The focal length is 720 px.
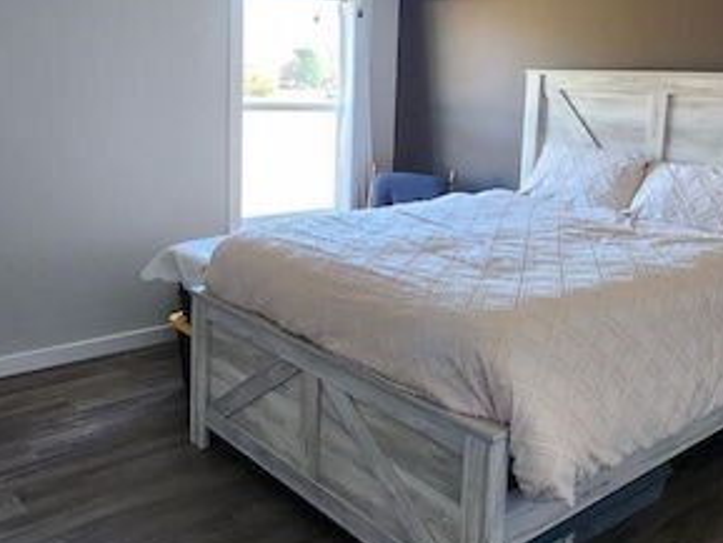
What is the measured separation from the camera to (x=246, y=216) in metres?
4.63

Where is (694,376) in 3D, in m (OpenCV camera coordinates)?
(1.13, 0.34, 2.45)

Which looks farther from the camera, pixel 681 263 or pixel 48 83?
pixel 48 83

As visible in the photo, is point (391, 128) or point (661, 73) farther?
point (391, 128)

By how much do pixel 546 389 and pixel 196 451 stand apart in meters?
1.71

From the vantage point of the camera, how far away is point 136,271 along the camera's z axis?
4.15m

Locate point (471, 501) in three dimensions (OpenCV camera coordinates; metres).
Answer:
(0.30, 0.60, 2.01)

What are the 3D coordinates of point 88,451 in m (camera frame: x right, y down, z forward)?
(-1.11, 0.71, 3.11)

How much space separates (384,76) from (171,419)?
2847 millimetres

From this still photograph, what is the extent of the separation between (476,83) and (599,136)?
3.44 ft

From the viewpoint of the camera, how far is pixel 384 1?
4882 millimetres

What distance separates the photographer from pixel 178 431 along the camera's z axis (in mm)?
3291

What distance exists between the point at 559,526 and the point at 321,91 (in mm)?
3327

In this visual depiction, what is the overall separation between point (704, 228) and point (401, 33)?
273 centimetres

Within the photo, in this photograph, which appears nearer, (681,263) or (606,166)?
(681,263)

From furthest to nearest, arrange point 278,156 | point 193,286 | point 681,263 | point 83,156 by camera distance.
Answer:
1. point 278,156
2. point 83,156
3. point 193,286
4. point 681,263

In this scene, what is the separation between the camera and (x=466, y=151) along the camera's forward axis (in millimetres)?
4786

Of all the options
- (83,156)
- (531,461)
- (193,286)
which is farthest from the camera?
(83,156)

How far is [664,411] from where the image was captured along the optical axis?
2326mm

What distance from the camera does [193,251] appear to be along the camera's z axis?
3.40 metres

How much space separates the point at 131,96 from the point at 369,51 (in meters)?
1.74

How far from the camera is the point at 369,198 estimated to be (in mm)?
5073

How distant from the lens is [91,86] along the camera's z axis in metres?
3.76
